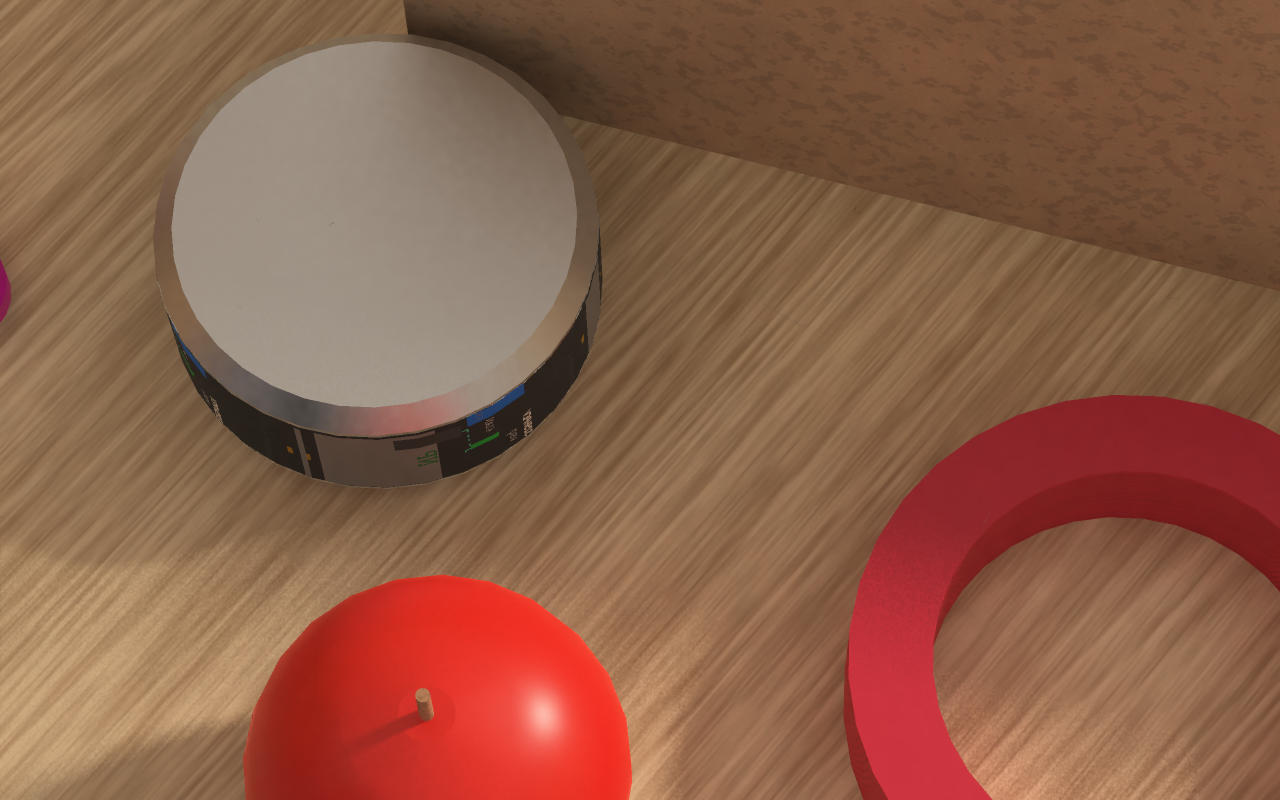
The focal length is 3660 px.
Grasp planning: width of the can? [cm] Just the number.

8.4

